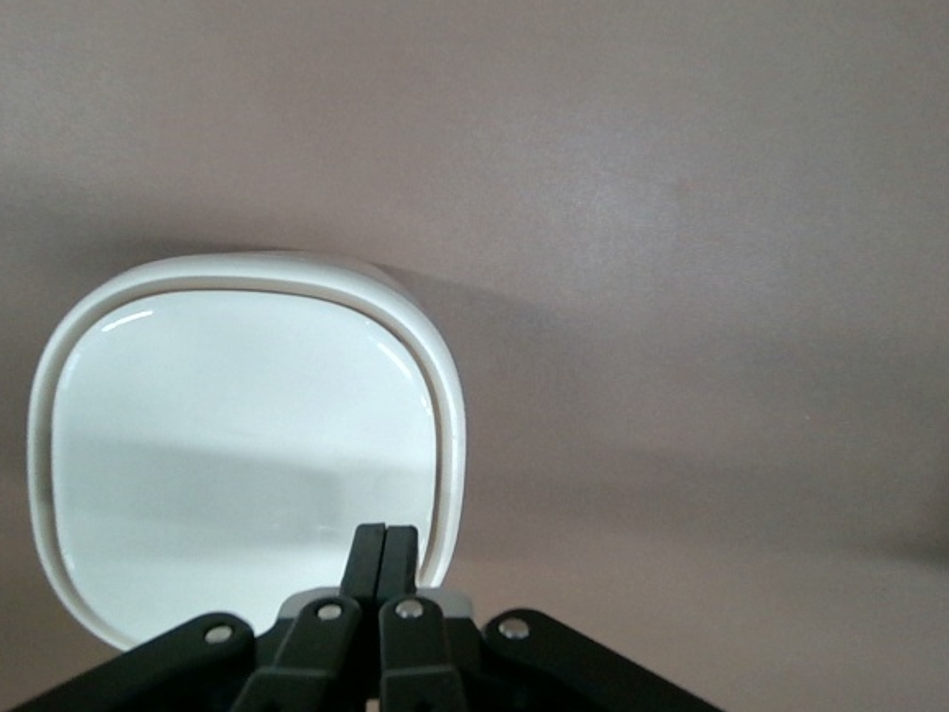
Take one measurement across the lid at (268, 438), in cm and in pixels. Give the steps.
True span ~ 13.1 cm
Endpoints: (29, 468), (462, 414)
Apparent span = sqrt((462 - 29)**2 + (468 - 414)**2) = 436 px
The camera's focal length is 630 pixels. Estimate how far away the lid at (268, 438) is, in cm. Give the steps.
Distance = focal length * true span / apparent span = 630 * 13.1 / 436 = 18.9 cm
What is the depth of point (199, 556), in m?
0.194
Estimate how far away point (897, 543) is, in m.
0.356
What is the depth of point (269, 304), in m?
0.183
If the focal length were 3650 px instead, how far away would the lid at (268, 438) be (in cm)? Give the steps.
Distance = focal length * true span / apparent span = 3650 * 13.1 / 436 = 109.7 cm
